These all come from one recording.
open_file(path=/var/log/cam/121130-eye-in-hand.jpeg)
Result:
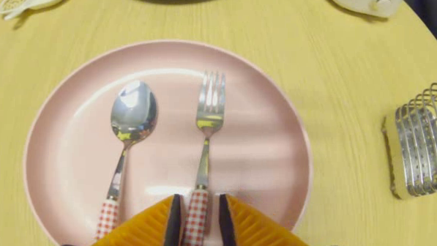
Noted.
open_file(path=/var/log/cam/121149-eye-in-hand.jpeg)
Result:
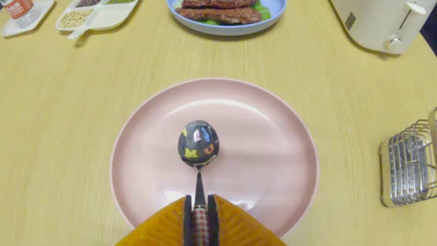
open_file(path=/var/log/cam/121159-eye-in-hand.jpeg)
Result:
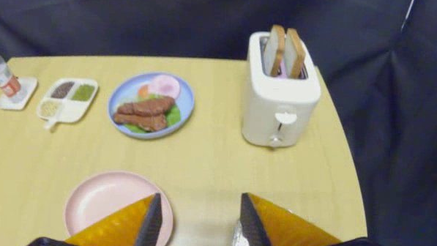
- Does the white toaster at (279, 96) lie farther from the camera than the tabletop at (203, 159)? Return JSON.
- {"answer": false}
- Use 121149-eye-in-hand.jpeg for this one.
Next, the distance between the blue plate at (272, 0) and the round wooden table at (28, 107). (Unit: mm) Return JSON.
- {"answer_mm": 459}
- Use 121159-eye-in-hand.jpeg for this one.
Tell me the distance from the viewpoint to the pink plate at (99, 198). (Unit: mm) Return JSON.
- {"answer_mm": 386}
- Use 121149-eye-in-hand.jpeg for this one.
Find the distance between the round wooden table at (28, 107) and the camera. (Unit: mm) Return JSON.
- {"answer_mm": 265}
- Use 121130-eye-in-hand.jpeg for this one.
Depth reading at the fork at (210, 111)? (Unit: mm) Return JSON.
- {"answer_mm": 182}
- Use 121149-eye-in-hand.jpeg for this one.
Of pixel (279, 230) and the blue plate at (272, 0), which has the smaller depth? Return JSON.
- {"answer": "pixel (279, 230)"}
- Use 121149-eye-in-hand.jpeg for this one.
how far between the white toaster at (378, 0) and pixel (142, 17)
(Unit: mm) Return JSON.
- {"answer_mm": 387}
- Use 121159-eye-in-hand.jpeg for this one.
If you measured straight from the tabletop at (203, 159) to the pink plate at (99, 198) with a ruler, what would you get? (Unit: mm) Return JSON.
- {"answer_mm": 226}
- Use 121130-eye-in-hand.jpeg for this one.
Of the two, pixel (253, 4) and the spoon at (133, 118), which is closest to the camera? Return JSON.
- {"answer": "spoon at (133, 118)"}
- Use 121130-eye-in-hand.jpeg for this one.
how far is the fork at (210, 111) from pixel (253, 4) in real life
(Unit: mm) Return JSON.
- {"answer_mm": 183}
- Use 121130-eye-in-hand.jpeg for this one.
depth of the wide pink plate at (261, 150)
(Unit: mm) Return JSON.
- {"answer_mm": 171}
